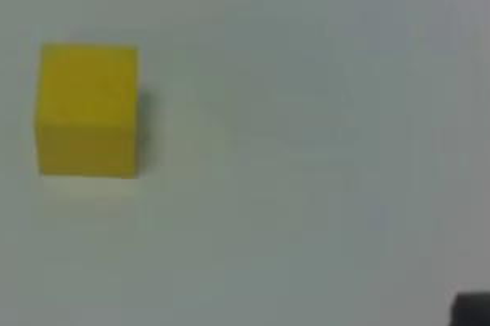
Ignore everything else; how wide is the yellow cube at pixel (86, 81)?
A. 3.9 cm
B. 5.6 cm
A.
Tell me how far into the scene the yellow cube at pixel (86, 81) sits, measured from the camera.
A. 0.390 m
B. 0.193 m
A.
